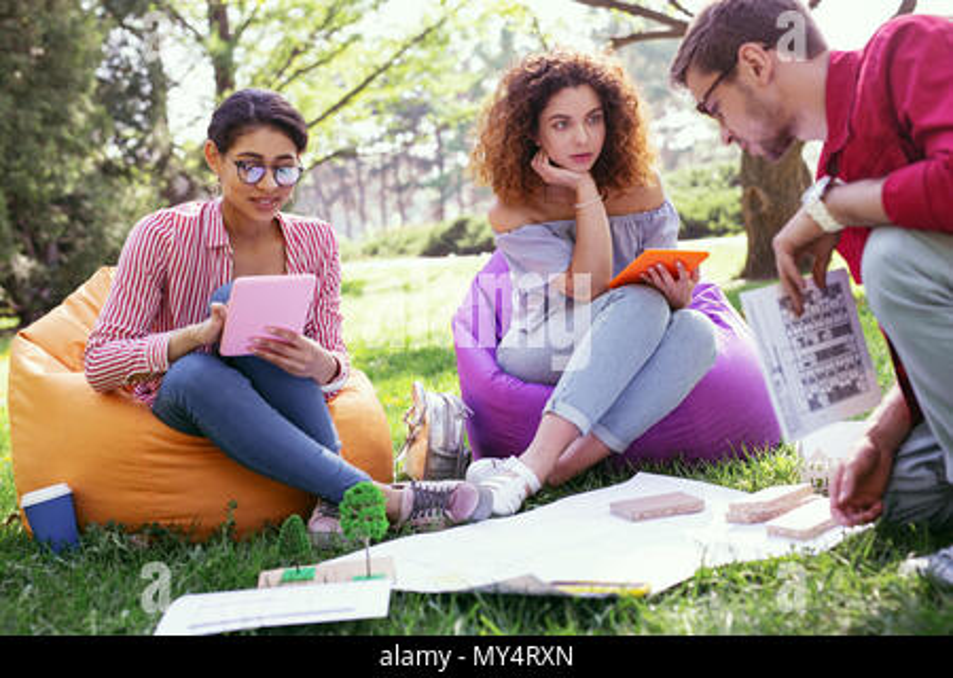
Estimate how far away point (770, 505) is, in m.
2.12
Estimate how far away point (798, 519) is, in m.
1.98
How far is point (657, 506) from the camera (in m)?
2.23
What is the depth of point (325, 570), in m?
1.86
